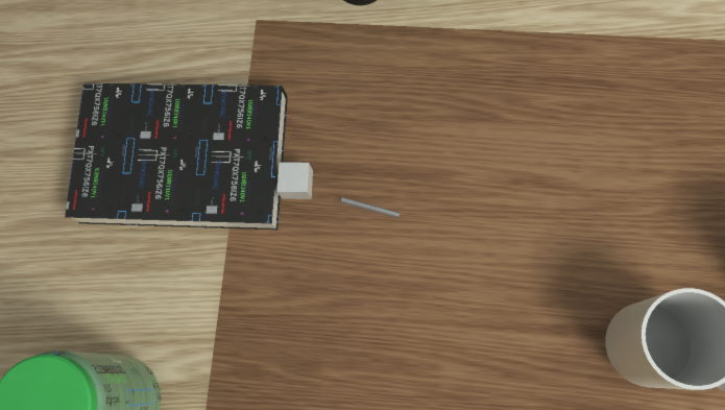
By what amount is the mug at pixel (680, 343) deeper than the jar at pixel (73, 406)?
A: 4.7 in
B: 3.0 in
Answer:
A
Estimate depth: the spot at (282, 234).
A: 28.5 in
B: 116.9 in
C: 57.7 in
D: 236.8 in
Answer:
A
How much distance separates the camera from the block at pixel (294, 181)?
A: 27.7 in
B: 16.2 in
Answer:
A
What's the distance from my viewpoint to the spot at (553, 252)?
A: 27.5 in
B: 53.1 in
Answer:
A
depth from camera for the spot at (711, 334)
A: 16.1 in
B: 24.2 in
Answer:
B
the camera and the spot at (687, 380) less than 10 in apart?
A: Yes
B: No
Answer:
B
